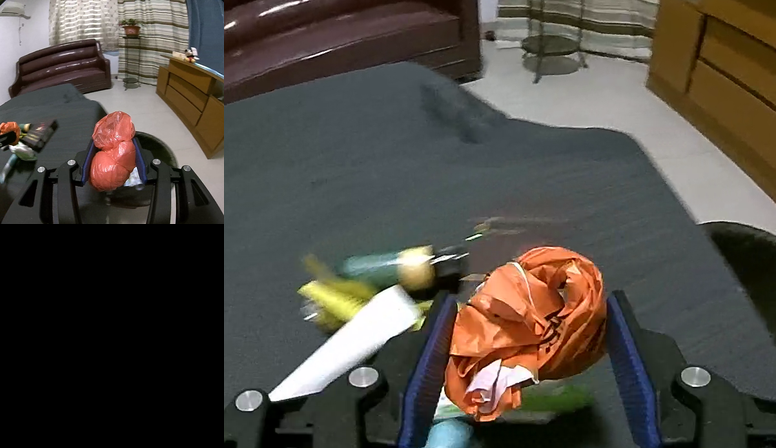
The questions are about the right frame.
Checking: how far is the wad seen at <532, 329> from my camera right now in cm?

10.5 centimetres

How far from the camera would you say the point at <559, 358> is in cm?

10.3 centimetres

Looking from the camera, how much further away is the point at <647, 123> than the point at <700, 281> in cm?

125.7 centimetres

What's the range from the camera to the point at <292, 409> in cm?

7.0 centimetres

